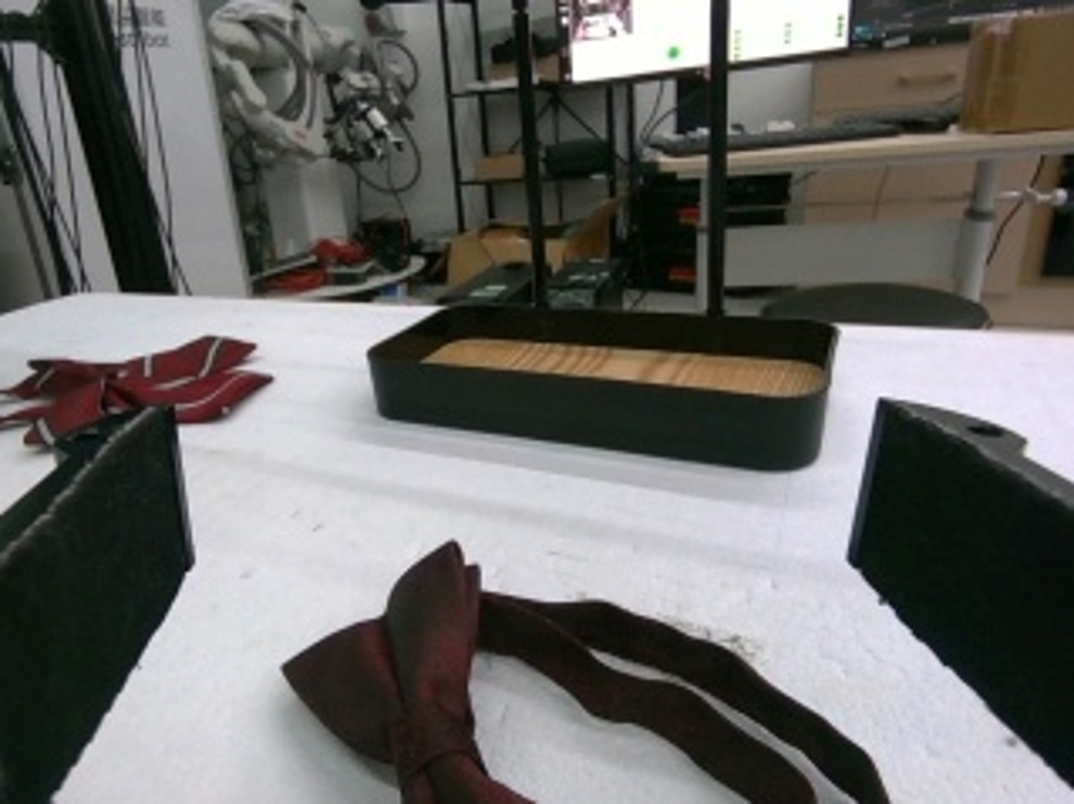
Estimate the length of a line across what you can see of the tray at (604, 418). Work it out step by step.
True size ≈ 18.8 cm
Opposite edges: (367, 365), (827, 398)
Apparent size = √((827 − 367)² + (398 − 365)²) = 461 px
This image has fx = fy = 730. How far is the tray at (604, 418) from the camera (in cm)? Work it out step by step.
Depth = focal length × true size ÷ apparent size = 730 × 18.8 ÷ 461 = 29.8 cm
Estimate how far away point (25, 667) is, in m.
0.061
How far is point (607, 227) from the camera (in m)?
2.852
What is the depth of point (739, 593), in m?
0.204
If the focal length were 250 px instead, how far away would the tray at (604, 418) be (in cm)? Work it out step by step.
Depth = focal length × true size ÷ apparent size = 250 × 18.8 ÷ 461 = 10.2 cm
